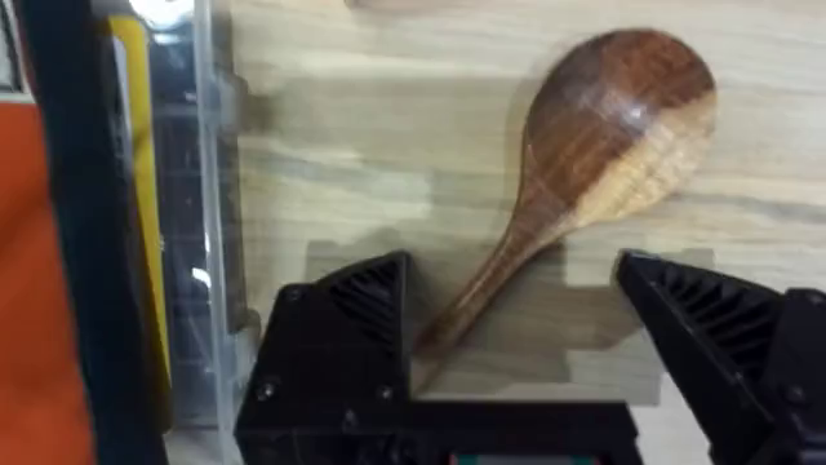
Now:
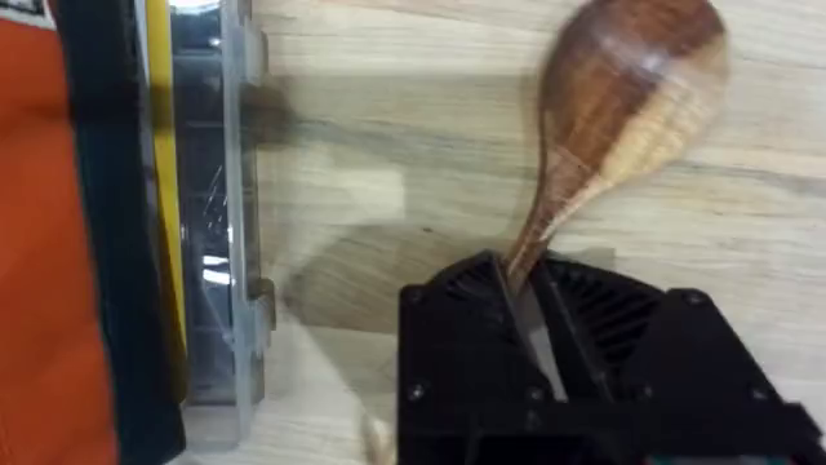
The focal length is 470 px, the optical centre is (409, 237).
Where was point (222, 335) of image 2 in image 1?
[205, 368]
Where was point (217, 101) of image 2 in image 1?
[195, 150]
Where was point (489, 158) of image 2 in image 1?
[464, 190]
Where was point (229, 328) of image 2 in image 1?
[211, 360]
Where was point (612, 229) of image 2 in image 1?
[588, 258]
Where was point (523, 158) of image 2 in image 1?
[497, 190]
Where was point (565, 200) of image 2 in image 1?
[534, 233]
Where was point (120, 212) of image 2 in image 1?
[102, 262]
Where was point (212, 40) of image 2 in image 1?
[188, 94]
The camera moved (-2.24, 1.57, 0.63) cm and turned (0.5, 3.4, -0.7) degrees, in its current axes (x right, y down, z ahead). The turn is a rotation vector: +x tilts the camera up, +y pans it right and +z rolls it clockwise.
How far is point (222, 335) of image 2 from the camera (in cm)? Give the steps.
Match in image 1: (205, 368)
Lens distortion: small
Corrected for the turn = (205, 368) rotated by (-0.5, -3.4, 0.7) degrees = (169, 373)
Disparity in x = 169 - 222 = -53 px
Pixels from centre = 169 - 409 = -240 px
Depth = (focal length * move right - pixels from centre * move ahead) / disparity = (470 * (-2.24) - (-240) * 0.63) / (-53) = (-1052.8 - (-151.2)) / (-53) = -901.6 / (-53) = 17.0 cm
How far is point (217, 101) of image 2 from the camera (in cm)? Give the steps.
Match in image 1: (195, 150)
Lens distortion: small
Corrected for the turn = (195, 150) rotated by (-0.5, -3.4, 0.7) degrees = (162, 149)
Disparity in x = 162 - 217 = -55 px
Pixels from centre = 162 - 409 = -247 px
Depth = (focal length * move right - pixels from centre * move ahead) / disparity = (470 * (-2.24) - (-247) * 0.63) / (-55) = (-1052.8 - (-155.61)) / (-55) = -897.19 / (-55) = 16.3 cm
